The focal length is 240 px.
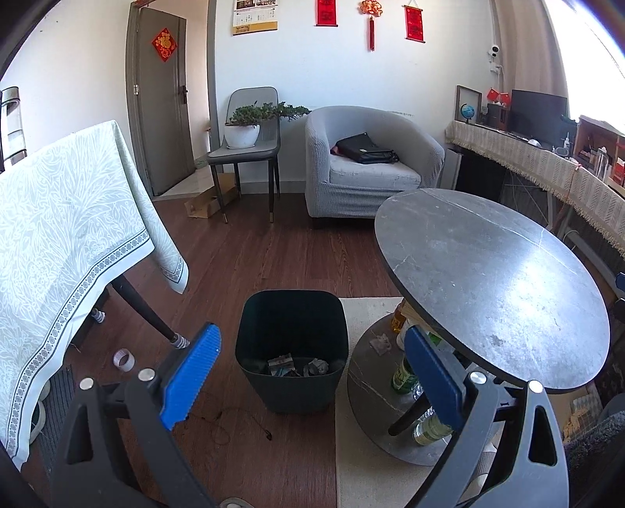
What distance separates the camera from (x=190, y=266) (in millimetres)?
1069

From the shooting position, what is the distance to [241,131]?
1.180 metres

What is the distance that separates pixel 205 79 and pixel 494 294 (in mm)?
3310

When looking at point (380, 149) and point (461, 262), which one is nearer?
point (461, 262)

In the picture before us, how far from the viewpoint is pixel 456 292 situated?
214 mm

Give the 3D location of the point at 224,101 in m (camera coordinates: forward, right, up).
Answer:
(1.351, -0.611, 1.112)

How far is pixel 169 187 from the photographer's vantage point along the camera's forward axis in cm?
209.7

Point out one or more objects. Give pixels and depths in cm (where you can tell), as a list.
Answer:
- grey armchair (367, 164): 119.0 cm
- black trash bin (293, 336): 64.6 cm
- plant (244, 145): 125.6 cm
- round grey table (488, 281): 22.4 cm
- crumpled scrap (381, 344): 59.0 cm
- pale green cloth (59, 242)

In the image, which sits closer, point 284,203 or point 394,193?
point 394,193

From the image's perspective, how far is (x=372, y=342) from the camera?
23.50 inches

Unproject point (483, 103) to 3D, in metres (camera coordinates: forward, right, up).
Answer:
(1.194, 1.332, 1.198)

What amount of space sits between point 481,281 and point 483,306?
4.2 cm

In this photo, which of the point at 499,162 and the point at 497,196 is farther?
the point at 497,196

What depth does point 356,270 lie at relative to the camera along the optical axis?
1.046m

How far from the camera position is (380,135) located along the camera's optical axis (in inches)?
52.04

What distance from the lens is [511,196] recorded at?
1264 millimetres

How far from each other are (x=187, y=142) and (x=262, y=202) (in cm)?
147.7

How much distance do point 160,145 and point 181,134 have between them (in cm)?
37.7
